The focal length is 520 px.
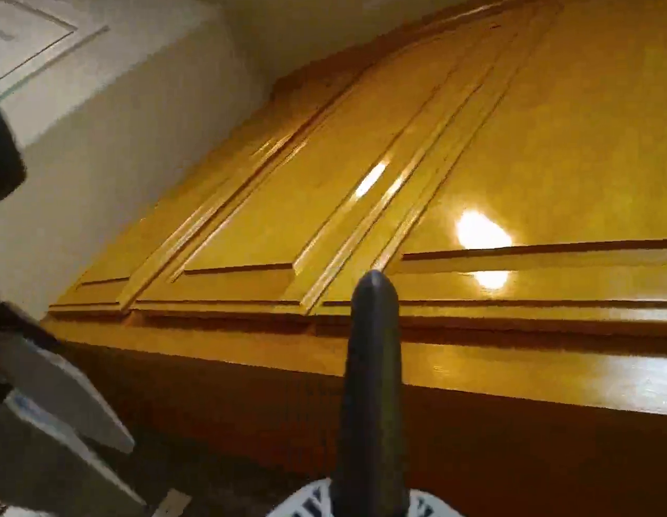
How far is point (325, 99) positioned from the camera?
127.0 centimetres

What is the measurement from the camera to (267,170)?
1022 mm

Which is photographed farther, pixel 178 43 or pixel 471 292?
pixel 178 43

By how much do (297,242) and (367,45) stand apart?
3.163 ft

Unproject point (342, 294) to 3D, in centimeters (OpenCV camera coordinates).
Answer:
(0.8, 3.3, 51.7)

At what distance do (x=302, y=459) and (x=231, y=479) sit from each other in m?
0.208

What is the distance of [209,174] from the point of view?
1284mm

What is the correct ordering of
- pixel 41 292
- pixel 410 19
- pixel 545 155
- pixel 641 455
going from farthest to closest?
1. pixel 410 19
2. pixel 41 292
3. pixel 545 155
4. pixel 641 455

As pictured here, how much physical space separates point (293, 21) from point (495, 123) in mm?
1060

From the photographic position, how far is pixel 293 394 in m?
0.544

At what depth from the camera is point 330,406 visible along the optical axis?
51.4cm

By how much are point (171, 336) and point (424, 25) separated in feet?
3.269

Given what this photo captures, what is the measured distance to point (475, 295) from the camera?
417mm

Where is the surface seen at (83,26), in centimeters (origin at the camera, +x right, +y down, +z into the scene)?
(-68.2, -64.9, 142.9)

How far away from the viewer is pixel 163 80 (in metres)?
1.435

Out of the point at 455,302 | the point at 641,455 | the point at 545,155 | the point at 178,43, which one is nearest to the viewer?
the point at 641,455

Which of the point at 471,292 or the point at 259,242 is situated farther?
the point at 259,242

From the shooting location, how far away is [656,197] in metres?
0.396

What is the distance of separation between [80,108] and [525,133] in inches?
42.71

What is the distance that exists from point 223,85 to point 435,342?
4.444ft

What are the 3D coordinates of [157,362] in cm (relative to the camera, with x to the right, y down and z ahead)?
(-25.4, 14.2, 72.2)

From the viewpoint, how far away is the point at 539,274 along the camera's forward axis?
0.396m

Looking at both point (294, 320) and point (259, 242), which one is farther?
point (259, 242)
